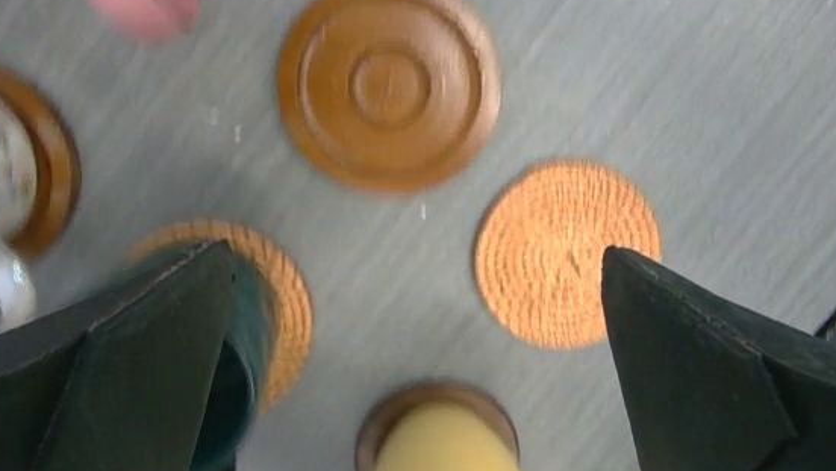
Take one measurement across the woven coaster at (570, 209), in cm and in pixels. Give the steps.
Actual span ≈ 10.0 cm
Opposite edges: (508, 329), (618, 173)
Apparent span = sqrt((618 - 508)^2 + (329 - 173)^2) = 191 px
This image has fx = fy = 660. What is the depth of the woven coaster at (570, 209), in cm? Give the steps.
Depth = focal length * actual span / apparent span = 660 * 10.0 / 191 = 34.6 cm
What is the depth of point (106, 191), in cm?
33.2
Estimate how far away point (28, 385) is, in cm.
7.3
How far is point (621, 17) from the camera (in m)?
0.33
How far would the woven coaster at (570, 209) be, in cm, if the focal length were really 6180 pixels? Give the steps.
Depth = focal length * actual span / apparent span = 6180 * 10.0 / 191 = 323.6 cm
